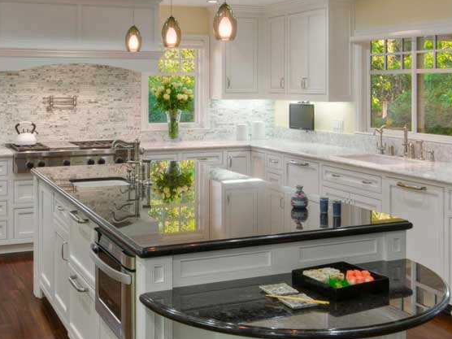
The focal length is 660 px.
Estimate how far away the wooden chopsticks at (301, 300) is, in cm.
233.5
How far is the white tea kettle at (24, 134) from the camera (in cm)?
682.0
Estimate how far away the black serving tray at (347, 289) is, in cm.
241.4
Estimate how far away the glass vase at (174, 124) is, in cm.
745.7
